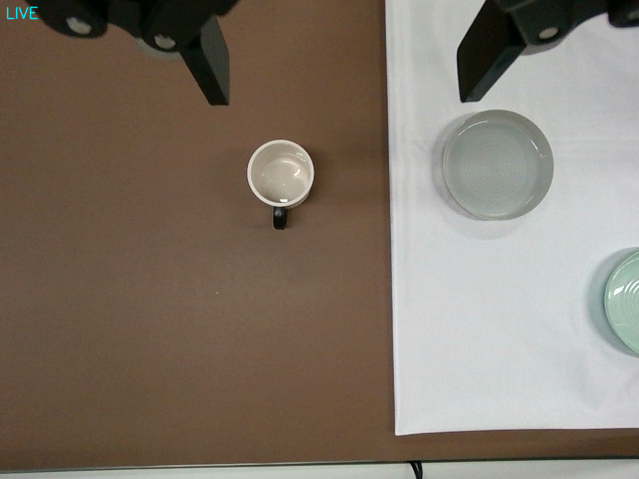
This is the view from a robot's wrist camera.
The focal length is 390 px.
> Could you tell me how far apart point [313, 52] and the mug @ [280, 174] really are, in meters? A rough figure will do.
approx 0.21 m
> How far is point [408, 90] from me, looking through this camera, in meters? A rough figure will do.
Depth: 0.65 m.
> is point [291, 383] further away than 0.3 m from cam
Yep.
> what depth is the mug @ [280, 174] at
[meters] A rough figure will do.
It's 0.64 m away.
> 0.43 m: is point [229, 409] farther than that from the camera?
Yep.
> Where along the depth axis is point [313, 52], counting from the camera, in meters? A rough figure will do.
About 0.65 m.
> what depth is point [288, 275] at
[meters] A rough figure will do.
It's roughly 0.64 m from the lens.
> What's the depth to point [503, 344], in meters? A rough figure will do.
It's 0.65 m away.
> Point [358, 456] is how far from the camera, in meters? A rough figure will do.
It's 0.63 m away.
